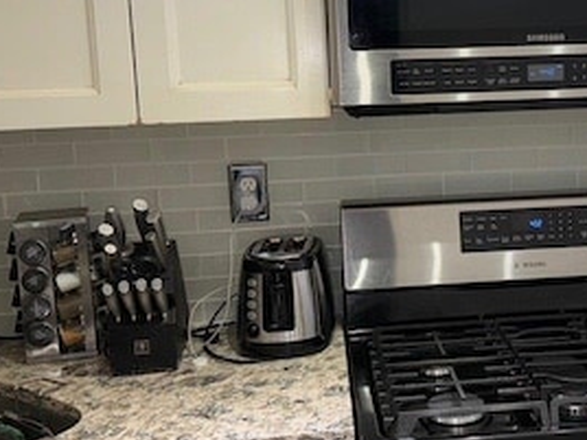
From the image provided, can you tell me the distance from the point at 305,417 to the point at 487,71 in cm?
66

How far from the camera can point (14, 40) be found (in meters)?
1.70

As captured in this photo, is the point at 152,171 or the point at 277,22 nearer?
the point at 277,22

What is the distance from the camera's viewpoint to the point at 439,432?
1460mm

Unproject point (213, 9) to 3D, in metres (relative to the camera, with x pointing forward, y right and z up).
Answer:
(1.69, -0.14, 0.37)

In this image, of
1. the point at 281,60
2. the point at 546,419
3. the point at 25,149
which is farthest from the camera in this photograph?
the point at 25,149

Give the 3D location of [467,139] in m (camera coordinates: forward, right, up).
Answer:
(2.01, 0.37, 0.17)

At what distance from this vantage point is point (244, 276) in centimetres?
184

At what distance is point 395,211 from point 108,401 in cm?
65

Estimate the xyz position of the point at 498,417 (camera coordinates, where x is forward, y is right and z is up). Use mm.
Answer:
(1491, 323, -312)

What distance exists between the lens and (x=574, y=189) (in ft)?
6.58

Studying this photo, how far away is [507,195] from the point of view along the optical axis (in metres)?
1.97

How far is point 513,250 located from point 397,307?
0.27 meters

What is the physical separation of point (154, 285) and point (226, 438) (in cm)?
39

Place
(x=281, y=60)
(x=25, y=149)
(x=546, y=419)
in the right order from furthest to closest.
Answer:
(x=25, y=149) > (x=281, y=60) > (x=546, y=419)

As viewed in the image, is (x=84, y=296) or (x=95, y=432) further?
(x=84, y=296)

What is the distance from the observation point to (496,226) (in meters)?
1.93

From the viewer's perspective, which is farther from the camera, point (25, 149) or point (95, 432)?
point (25, 149)

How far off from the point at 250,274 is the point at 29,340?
0.43 metres

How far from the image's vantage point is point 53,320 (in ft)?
6.21

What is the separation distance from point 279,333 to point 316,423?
328 millimetres

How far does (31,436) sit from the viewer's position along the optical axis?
5.65 ft

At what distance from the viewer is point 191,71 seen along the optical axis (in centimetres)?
172
